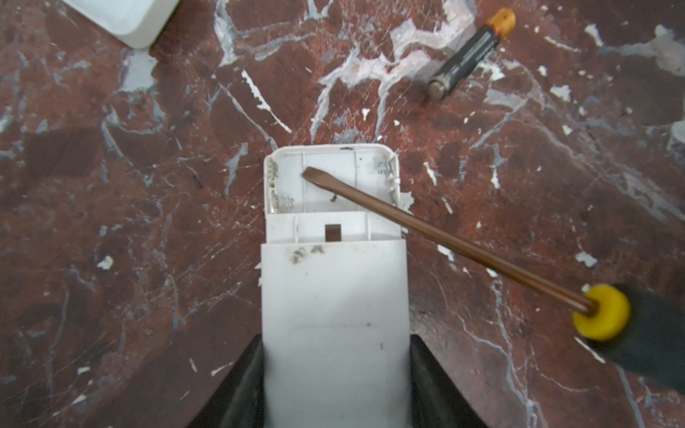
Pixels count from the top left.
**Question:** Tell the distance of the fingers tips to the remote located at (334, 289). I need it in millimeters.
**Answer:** 29 millimeters from the fingertips.

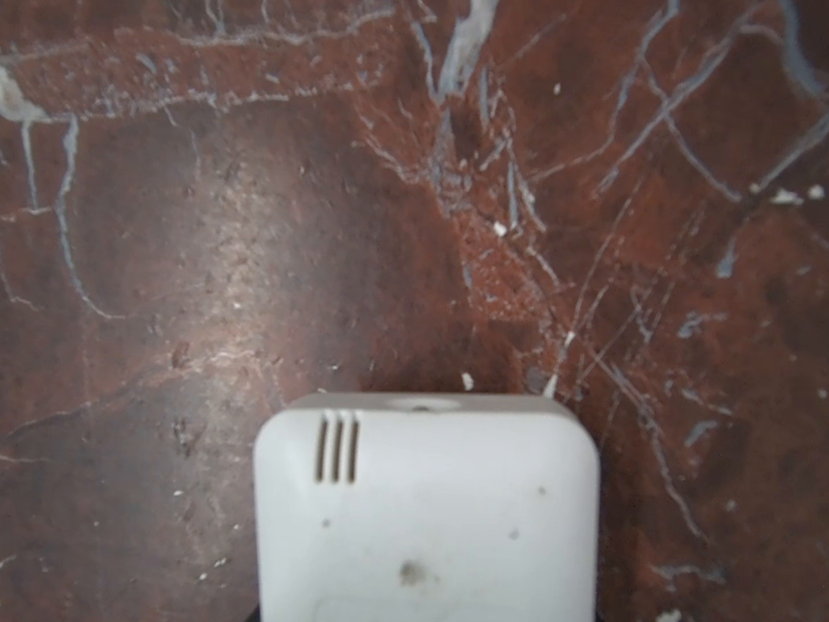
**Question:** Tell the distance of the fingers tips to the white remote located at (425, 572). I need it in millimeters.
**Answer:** 34 millimeters from the fingertips.

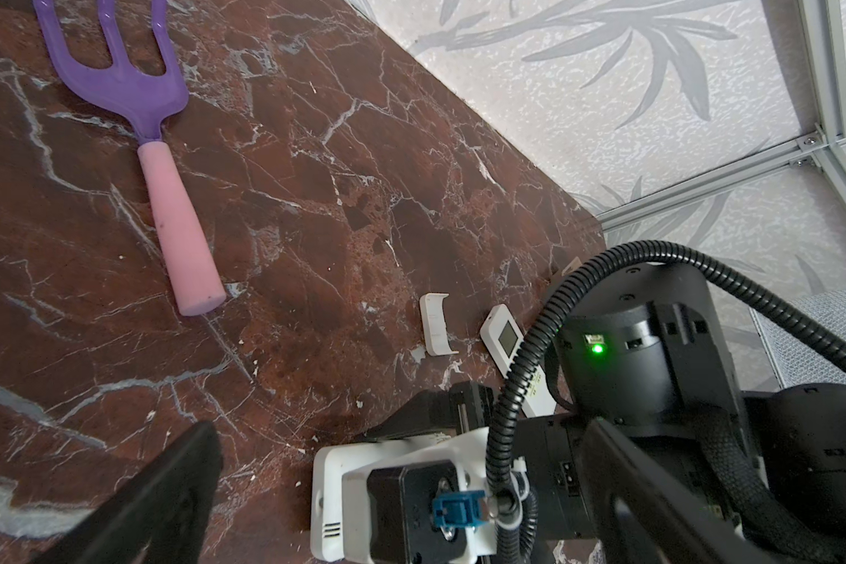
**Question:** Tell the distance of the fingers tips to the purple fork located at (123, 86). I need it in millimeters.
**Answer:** 266 millimeters from the fingertips.

